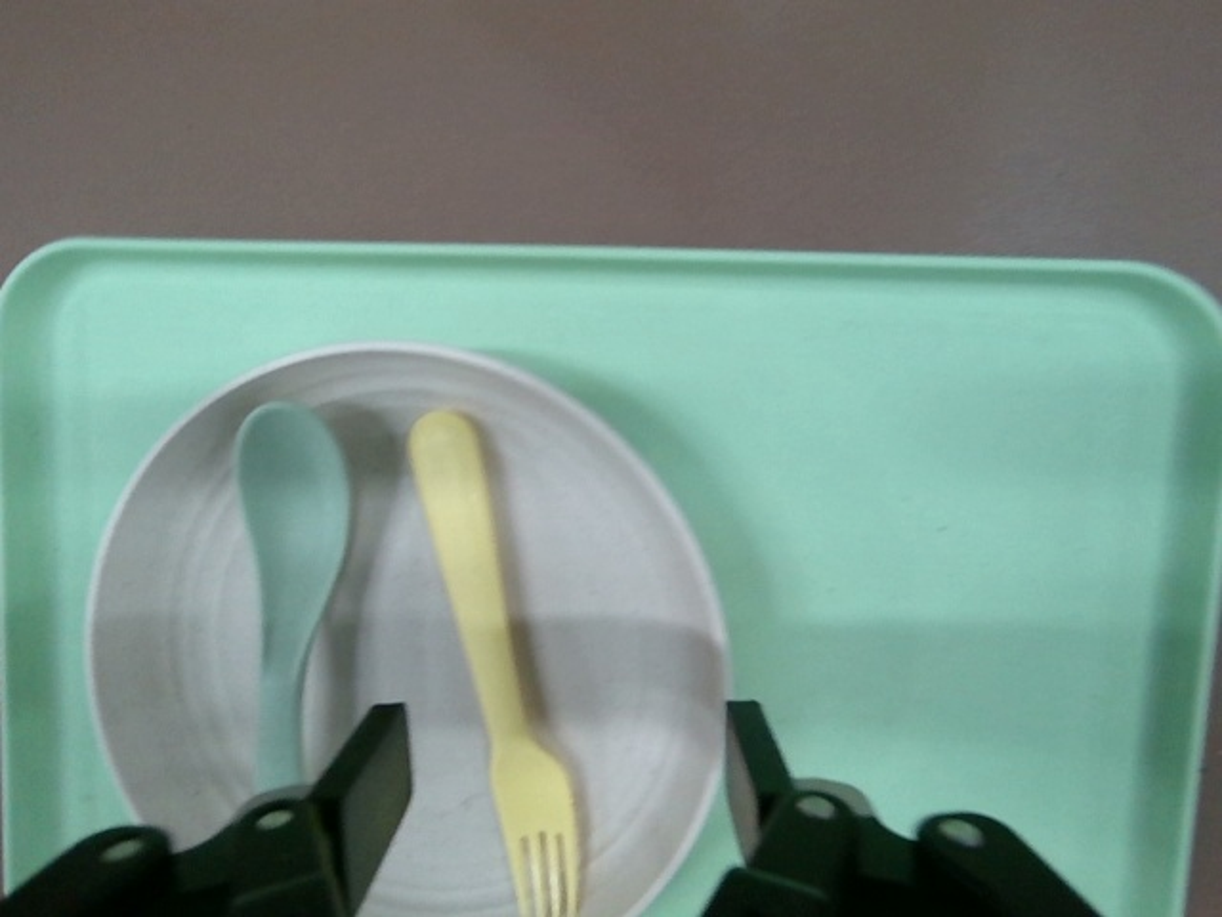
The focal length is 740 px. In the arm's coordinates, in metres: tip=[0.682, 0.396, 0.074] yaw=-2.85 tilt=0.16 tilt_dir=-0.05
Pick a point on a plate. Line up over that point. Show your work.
Plate: pixel (617, 612)
Where the gripper would land: (612, 638)
Offset right in the picture ≈ 0.001 m
Offset up in the picture ≈ 0.008 m
Picture right, in the arm's axes = (cos(yaw), sin(yaw)) = (cos(-2.85), sin(-2.85)) = (-0.958, -0.287)
Picture up, in the arm's axes = (-sin(yaw), cos(yaw)) = (0.287, -0.958)
Move = offset right * picture right + offset up * picture up = 0.001 * (-0.958, -0.287) + 0.008 * (0.287, -0.958) = (0.001, -0.008) m
New position = tip + move = (0.682, 0.396) + (0.001, -0.008) = (0.683, 0.388) m
Length of the move = sqrt(0.001^2 + (-0.008)^2) = 0.008 m
Lined up before moving (within 0.02 m)? 0.008 < 0.02, so yes
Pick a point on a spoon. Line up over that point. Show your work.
Spoon: pixel (294, 488)
Where the gripper would land: (612, 638)
Offset right in the picture ≈ -0.094 m
Offset up in the picture ≈ 0.049 m
Picture right, in the arm's axes = (cos(yaw), sin(yaw)) = (cos(-2.85), sin(-2.85)) = (-0.958, -0.287)
Picture up, in the arm's axes = (-sin(yaw), cos(yaw)) = (0.287, -0.958)
Move = offset right * picture right + offset up * picture up = -0.094 * (-0.958, -0.287) + 0.049 * (0.287, -0.958) = (0.104, -0.020) m
New position = tip + move = (0.682, 0.396) + (0.104, -0.020) = (0.786, 0.376) m
Length of the move = sqrt(0.104^2 + (-0.020)^2) = 0.106 m
Lined up before moving (within 0.02 m)? 0.106 >= 0.02, so no
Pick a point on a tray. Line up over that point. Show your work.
Tray: pixel (940, 467)
Where the gripper would land: (612, 638)
Offset right in the picture ≈ 0.098 m
Offset up in the picture ≈ 0.053 m
Picture right, in the arm's axes = (cos(yaw), sin(yaw)) = (cos(-2.85), sin(-2.85)) = (-0.958, -0.287)
Picture up, in the arm's axes = (-sin(yaw), cos(yaw)) = (0.287, -0.958)
Move = offset right * picture right + offset up * picture up = 0.098 * (-0.958, -0.287) + 0.053 * (0.287, -0.958) = (-0.079, -0.079) m
New position = tip + move = (0.682, 0.396) + (-0.079, -0.079) = (0.603, 0.317) m
Length of the move = sqrt((-0.079)^2 + (-0.079)^2) = 0.112 m
Lined up before moving (within 0.02 m)? 0.112 >= 0.02, so no
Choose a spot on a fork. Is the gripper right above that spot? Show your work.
Fork: pixel (531, 791)
Where the gripper would land: (612, 638)
Offset right in the picture ≈ -0.026 m
Offset up in the picture ≈ -0.049 m
Picture right, in the arm's axes = (cos(yaw), sin(yaw)) = (cos(-2.85), sin(-2.85)) = (-0.958, -0.287)
Picture up, in the arm's axes = (-sin(yaw), cos(yaw)) = (0.287, -0.958)
Move = offset right * picture right + offset up * picture up = -0.026 * (-0.958, -0.287) + (-0.049) * (0.287, -0.958) = (0.011, 0.054) m
New position = tip + move = (0.682, 0.396) + (0.011, 0.054) = (0.693, 0.450) m
Length of the move = sqrt(0.011^2 + 0.054^2) = 0.055 m
Lined up (within 0.02 m)? 0.055 >= 0.02, so no
